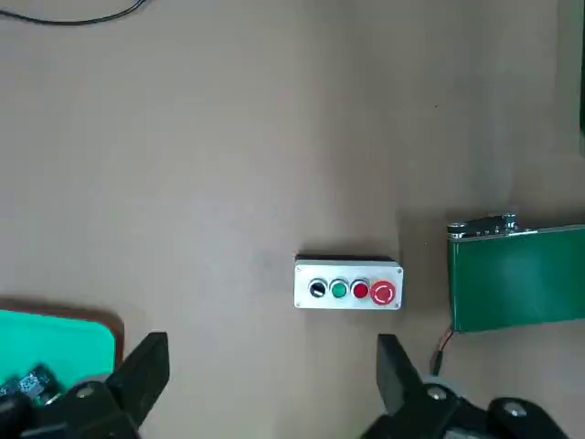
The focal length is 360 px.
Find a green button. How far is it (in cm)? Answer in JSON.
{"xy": [338, 290], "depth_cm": 54.8}
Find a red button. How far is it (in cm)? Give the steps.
Location: (382, 292)
Endpoints: (370, 293), (395, 293)
Size in pixels = 395 - 370 = 25 px
True size ~ 3.7 cm
Depth = focal length * true size / size in pixels = 360 * 3.7 / 25 = 53.3 cm
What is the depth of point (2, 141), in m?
0.584
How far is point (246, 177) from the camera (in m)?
0.597
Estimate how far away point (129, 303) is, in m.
0.628
